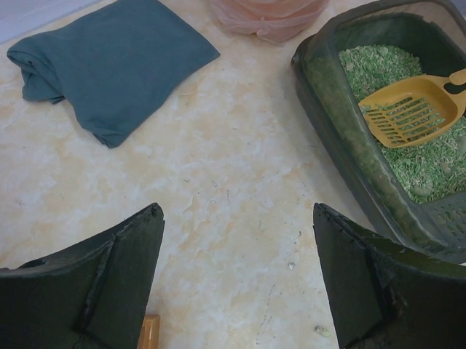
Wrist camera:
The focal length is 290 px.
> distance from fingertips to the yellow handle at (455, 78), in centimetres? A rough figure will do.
about 38 cm
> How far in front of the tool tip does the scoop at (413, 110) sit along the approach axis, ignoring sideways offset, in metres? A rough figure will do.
about 0.26 m
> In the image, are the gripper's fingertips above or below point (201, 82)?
below
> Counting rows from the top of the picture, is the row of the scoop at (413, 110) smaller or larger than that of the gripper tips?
smaller
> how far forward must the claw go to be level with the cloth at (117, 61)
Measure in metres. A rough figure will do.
about 0.31 m
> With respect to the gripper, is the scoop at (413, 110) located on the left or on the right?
right
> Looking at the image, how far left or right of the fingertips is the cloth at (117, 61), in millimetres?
179 mm to the left
